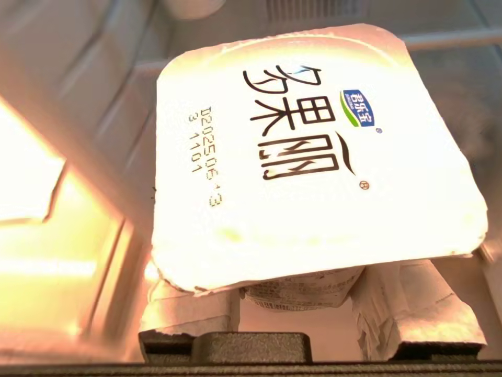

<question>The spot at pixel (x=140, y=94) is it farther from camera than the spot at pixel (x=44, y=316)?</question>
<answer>no</answer>
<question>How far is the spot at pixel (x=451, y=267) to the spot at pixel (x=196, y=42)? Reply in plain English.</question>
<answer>They're about 337 millimeters apart.</answer>
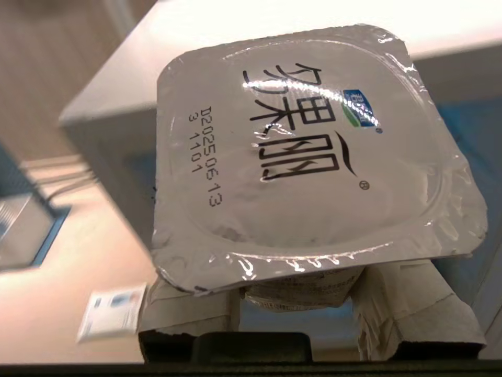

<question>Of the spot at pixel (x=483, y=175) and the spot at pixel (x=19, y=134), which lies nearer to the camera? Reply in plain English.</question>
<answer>The spot at pixel (x=483, y=175), by the look of it.</answer>
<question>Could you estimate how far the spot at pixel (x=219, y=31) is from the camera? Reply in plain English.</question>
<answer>It's about 334 millimeters away.</answer>
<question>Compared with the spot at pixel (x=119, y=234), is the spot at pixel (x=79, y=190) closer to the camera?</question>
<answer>no</answer>
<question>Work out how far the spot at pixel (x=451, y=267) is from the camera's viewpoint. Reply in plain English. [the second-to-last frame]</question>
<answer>It's 348 millimeters away.</answer>
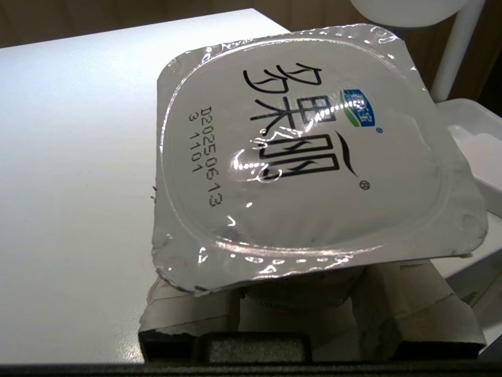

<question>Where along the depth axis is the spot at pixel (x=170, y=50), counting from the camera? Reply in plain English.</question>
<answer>Its depth is about 278 millimeters.</answer>
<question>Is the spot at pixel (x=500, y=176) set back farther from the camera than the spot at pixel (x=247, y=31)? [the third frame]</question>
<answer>no</answer>
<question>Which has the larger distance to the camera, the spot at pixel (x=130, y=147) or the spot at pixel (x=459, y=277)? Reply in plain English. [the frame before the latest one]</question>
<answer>The spot at pixel (x=459, y=277), I'd say.</answer>
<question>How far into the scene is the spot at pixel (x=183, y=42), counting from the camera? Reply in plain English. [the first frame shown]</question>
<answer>It's roughly 304 millimeters from the lens.</answer>
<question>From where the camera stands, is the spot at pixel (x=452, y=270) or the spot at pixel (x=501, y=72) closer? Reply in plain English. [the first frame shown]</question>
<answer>The spot at pixel (x=501, y=72), by the look of it.</answer>
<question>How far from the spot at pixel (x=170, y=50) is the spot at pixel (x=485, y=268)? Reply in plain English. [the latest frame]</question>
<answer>~259 millimeters</answer>
